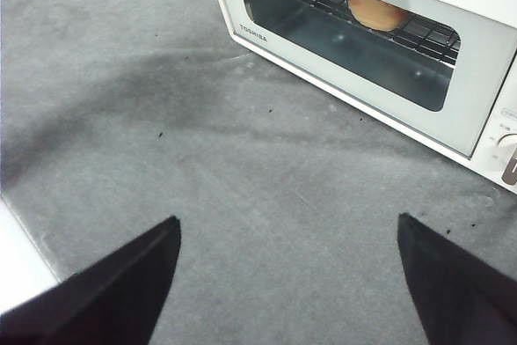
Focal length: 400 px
Compute the lateral displacement of the golden-orange bread seen at (372, 12) from the center of the fingertips. A rough figure will do.
Answer: right: 7cm
How far forward until the jaws are level with the golden-orange bread seen at (372, 12)? A rough figure will do.
Answer: 26cm
